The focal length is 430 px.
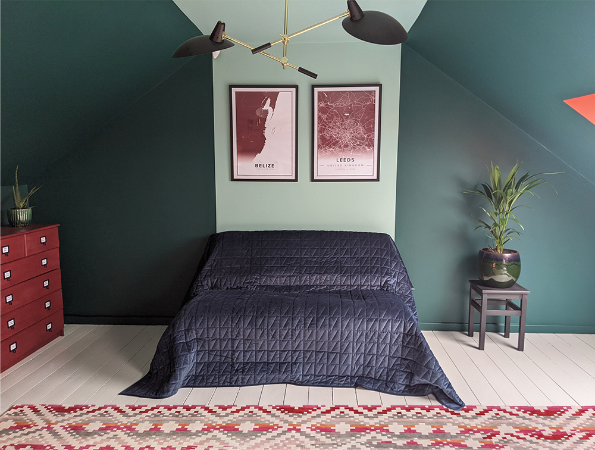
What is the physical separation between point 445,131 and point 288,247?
1601 mm

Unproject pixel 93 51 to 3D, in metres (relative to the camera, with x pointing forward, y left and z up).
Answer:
(2.59, 1.22, 1.04)

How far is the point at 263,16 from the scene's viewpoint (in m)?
2.95

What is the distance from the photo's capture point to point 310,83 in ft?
11.7

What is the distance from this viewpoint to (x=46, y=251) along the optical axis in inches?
131

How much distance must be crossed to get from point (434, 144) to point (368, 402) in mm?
2116

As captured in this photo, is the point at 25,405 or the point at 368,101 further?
the point at 368,101

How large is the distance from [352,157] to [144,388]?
230 centimetres

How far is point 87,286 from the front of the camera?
3809 mm

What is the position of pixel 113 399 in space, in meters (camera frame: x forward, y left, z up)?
(2.54, 1.08, -1.02)

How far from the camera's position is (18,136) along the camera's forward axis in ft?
9.50

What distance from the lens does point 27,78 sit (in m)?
2.42

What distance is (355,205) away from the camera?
12.0ft

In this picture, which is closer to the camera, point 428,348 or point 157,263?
point 428,348

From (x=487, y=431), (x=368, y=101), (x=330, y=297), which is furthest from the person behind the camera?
(x=368, y=101)

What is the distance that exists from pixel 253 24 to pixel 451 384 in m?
2.74

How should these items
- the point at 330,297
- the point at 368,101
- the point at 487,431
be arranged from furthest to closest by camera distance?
the point at 368,101 > the point at 330,297 > the point at 487,431

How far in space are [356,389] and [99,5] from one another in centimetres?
258

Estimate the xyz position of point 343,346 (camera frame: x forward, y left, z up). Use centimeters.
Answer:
(270, -28, -76)

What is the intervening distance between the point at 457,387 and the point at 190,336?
169 centimetres

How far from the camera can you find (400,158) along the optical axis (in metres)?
3.60

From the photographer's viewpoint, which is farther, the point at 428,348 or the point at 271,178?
the point at 271,178

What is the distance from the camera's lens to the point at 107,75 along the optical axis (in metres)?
2.97
